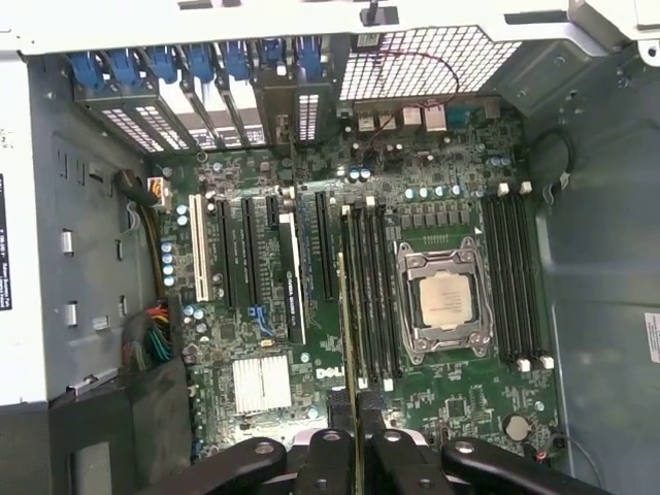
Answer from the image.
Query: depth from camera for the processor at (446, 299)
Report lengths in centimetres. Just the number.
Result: 34.2
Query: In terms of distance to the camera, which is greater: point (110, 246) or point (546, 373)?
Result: point (546, 373)
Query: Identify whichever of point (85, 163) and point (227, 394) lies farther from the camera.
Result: point (227, 394)
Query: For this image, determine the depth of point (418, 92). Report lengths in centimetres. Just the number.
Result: 31.5
